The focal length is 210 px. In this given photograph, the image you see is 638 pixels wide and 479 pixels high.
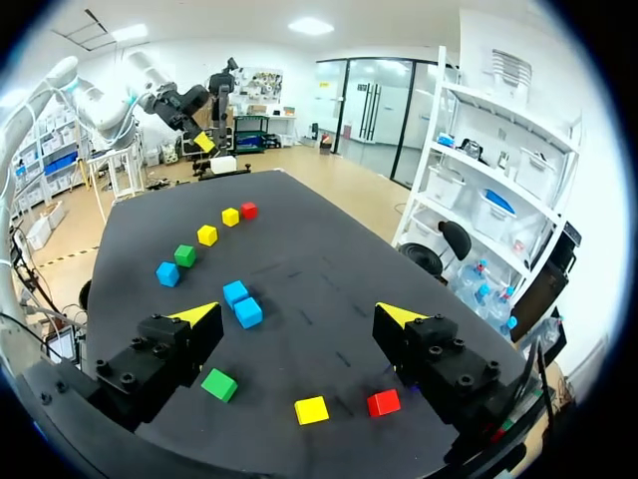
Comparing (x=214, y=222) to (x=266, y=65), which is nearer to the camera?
(x=214, y=222)

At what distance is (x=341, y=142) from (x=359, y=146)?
1.499 ft

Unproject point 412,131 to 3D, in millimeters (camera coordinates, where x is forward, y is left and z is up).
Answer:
(2704, -1666, 1578)

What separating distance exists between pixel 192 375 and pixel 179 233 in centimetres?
45.1

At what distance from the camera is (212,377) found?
0.183 m

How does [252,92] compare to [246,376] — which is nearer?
[246,376]

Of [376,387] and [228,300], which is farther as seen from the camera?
[228,300]

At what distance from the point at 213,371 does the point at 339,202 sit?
2.304 m

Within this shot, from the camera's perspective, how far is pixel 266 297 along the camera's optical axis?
0.332 metres

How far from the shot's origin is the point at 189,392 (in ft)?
0.583

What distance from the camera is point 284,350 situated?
0.259 metres

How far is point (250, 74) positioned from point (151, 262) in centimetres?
430.2

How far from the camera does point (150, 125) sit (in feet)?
8.448

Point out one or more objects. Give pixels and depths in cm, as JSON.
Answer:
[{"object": "yellow cube", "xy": [311, 409], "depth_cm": 16.9}, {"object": "green cube", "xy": [220, 383], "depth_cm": 17.9}, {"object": "red cube", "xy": [384, 402], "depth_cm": 17.6}]

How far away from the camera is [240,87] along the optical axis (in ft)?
10.575

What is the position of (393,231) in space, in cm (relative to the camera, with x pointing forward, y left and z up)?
(200.1, -88.9, 1.5)

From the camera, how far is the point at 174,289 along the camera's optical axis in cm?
30.8

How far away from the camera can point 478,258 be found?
122.8cm
